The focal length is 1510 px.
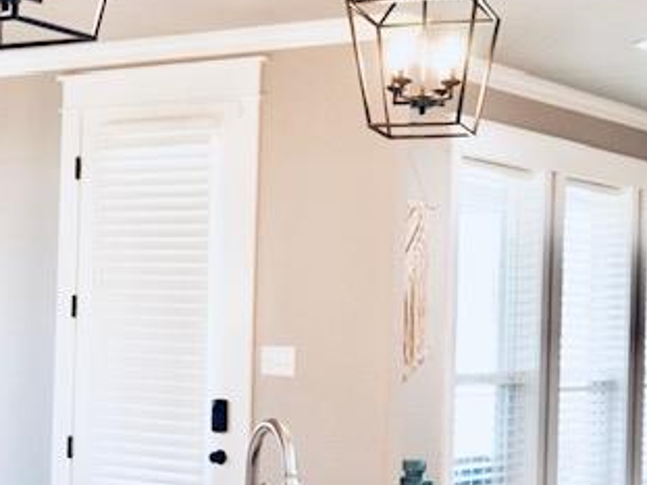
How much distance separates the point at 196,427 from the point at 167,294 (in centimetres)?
57

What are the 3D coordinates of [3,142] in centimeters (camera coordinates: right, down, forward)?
(-146, -46, 686)

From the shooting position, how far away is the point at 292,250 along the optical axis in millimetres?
6021

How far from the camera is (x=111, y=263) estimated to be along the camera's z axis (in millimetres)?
6438

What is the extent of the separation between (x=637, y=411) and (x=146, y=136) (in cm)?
358

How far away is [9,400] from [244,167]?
165 cm

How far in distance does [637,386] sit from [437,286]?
2301mm

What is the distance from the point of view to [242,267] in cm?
610

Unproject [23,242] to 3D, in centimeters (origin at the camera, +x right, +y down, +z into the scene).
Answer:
(-136, 0, 679)

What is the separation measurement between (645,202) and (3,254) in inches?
144

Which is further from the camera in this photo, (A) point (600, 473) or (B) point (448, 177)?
(A) point (600, 473)

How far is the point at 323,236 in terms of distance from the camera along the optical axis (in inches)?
235

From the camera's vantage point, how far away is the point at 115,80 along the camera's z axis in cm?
643

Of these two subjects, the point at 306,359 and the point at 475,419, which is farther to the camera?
the point at 475,419

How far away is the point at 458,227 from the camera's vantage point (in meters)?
6.90

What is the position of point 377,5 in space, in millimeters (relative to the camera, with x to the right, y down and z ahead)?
(192, -849, 5492)

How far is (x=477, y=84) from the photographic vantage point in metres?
6.77

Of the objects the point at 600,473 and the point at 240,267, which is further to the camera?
the point at 600,473

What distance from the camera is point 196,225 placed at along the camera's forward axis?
622 centimetres

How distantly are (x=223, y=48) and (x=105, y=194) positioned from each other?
2.77 ft

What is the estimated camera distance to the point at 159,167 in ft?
20.7
